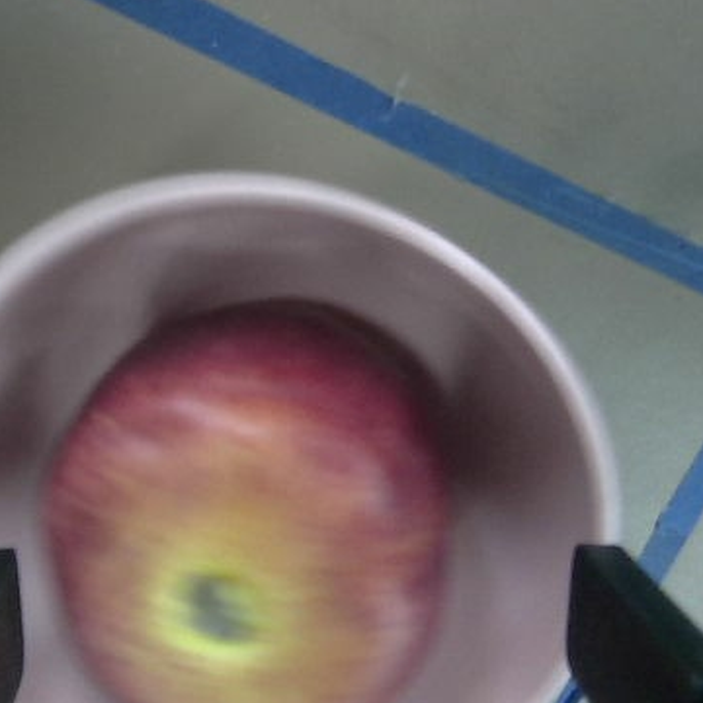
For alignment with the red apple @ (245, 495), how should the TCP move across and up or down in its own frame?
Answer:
0.8 cm left; 1.3 cm up
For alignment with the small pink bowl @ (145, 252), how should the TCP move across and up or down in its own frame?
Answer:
3.0 cm left; 5.2 cm up
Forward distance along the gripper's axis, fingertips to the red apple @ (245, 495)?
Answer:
approximately 0.5 cm
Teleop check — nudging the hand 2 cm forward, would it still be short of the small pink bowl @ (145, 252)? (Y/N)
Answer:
Y
